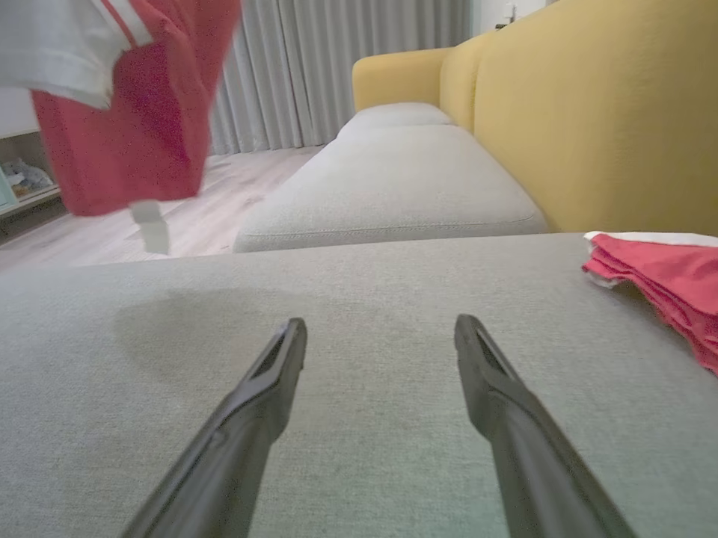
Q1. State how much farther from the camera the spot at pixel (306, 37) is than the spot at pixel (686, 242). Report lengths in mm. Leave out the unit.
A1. 3050

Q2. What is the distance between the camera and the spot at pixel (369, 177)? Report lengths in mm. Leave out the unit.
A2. 795

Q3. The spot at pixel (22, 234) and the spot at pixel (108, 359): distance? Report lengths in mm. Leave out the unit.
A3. 2474

